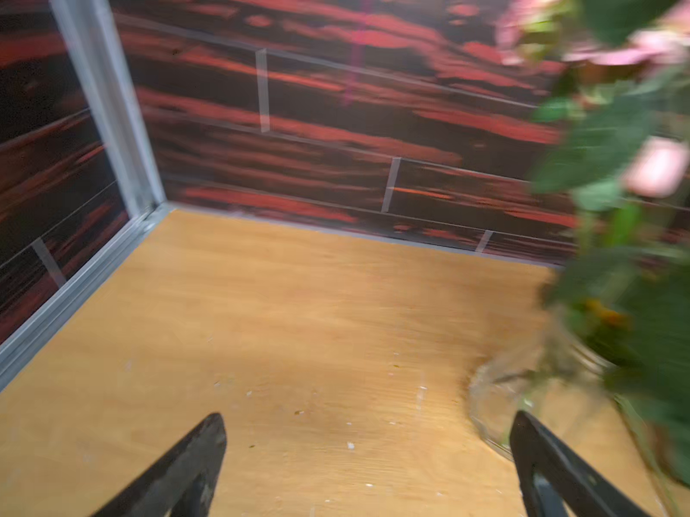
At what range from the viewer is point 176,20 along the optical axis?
40.5cm

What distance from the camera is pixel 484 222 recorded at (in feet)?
1.847

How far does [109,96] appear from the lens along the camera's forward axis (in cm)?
46.3

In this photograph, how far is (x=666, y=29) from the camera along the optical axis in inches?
6.73

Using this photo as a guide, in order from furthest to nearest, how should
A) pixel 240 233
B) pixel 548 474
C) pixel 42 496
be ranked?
pixel 240 233 > pixel 42 496 > pixel 548 474

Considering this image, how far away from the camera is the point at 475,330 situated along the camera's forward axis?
440 millimetres

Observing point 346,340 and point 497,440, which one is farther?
point 346,340

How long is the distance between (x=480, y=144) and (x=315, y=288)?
35.2 cm

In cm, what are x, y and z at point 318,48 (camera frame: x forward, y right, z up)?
(41.1, -3.5, 27.6)

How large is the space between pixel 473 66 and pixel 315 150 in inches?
10.47

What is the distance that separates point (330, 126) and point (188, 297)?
325mm

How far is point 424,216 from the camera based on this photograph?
0.565 meters

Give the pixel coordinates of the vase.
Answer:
(503, 393)

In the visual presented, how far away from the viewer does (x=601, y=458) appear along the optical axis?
12.75 inches

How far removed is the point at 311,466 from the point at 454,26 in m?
0.528

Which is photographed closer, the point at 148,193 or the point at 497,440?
the point at 497,440

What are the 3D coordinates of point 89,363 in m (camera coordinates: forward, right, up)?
(0.339, -0.285, -0.110)

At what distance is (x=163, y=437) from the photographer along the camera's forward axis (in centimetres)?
29.5
